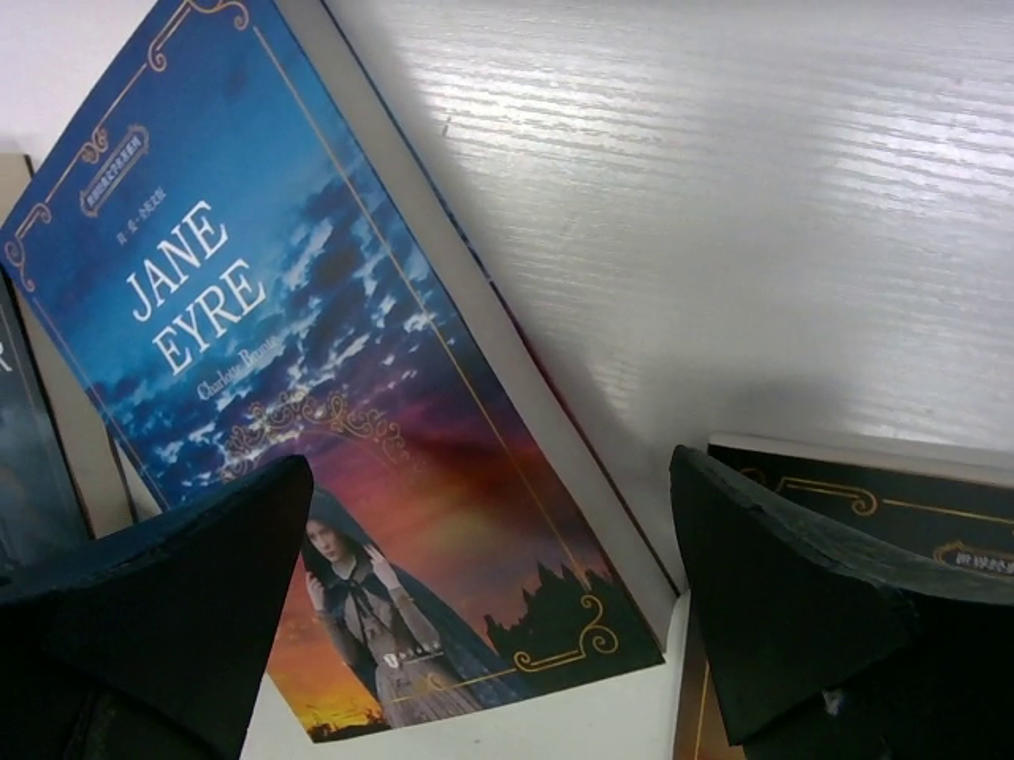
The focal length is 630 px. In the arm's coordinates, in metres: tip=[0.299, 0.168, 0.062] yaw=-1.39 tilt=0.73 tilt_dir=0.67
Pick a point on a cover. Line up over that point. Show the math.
Cover: pixel (43, 523)
Where the gripper would land: (499, 456)
Offset right in the image ≈ -0.207 m
Offset up in the image ≈ -0.058 m
Image right, in the arm's axes = (cos(yaw), sin(yaw)) = (cos(-1.39), sin(-1.39)) = (0.180, -0.984)
Image up, in the arm's axes = (-sin(yaw), cos(yaw)) = (0.984, 0.180)
Move = offset right * image right + offset up * image up = -0.207 * (0.180, -0.984) + (-0.058) * (0.984, 0.180) = (-0.094, 0.193) m
New position = tip + move = (0.299, 0.168) + (-0.094, 0.193) = (0.205, 0.361) m
Length of the move = sqrt((-0.094)^2 + 0.193^2) = 0.215 m
Already lined up (within 0.02 m)? 0.215 >= 0.02, so no
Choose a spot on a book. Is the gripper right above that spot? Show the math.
Book: pixel (241, 260)
Where the gripper would land: (499, 456)
Offset right in the image ≈ -0.074 m
Offset up in the image ≈ 0.047 m
Image right, in the arm's axes = (cos(yaw), sin(yaw)) = (cos(-1.39), sin(-1.39)) = (0.180, -0.984)
Image up, in the arm's axes = (-sin(yaw), cos(yaw)) = (0.984, 0.180)
Move = offset right * image right + offset up * image up = -0.074 * (0.180, -0.984) + 0.047 * (0.984, 0.180) = (0.033, 0.081) m
New position = tip + move = (0.299, 0.168) + (0.033, 0.081) = (0.332, 0.249) m
Length of the move = sqrt(0.033^2 + 0.081^2) = 0.087 m
Lined up (within 0.02 m)? 0.087 >= 0.02, so no
